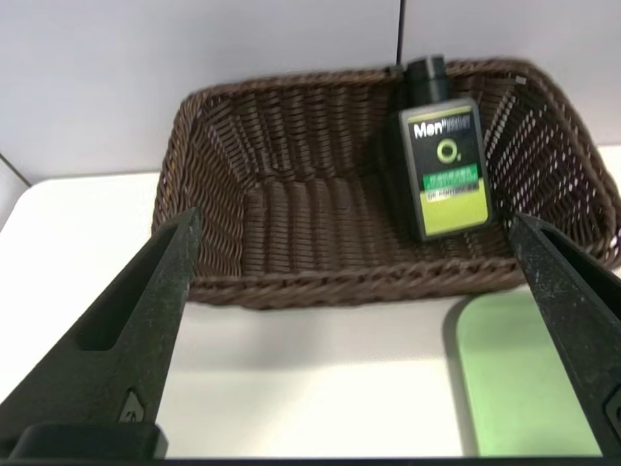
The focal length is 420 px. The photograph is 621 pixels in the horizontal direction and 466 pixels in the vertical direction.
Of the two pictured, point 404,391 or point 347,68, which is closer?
point 404,391

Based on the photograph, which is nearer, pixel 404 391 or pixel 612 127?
pixel 404 391

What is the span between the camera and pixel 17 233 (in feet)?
1.396

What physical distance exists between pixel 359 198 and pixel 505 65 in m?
0.162

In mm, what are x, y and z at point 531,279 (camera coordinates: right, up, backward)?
(60, -13, -110)

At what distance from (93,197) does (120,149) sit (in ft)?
0.195

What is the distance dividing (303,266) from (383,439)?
0.142m

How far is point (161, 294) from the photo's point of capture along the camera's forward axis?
9.2 centimetres

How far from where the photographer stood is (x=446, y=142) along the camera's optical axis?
0.310m

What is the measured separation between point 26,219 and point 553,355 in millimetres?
500

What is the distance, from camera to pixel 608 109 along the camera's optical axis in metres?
0.375

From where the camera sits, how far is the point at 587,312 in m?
0.084

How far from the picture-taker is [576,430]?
0.266 m

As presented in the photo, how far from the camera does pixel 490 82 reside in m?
0.340

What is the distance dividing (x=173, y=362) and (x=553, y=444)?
0.275 m

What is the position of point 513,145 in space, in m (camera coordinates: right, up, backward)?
(0.173, 0.074, -0.349)

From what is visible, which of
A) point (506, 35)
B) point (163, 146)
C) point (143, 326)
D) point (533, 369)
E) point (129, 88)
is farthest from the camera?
point (163, 146)

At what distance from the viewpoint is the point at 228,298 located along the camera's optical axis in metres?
0.244

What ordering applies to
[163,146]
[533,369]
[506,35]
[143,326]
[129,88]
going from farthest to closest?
1. [163,146]
2. [129,88]
3. [506,35]
4. [533,369]
5. [143,326]

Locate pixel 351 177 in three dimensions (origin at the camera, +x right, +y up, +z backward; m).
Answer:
(0.040, 0.054, -0.406)

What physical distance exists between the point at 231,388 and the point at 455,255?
207mm

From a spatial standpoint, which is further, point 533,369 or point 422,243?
point 422,243

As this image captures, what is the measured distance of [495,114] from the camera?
356mm
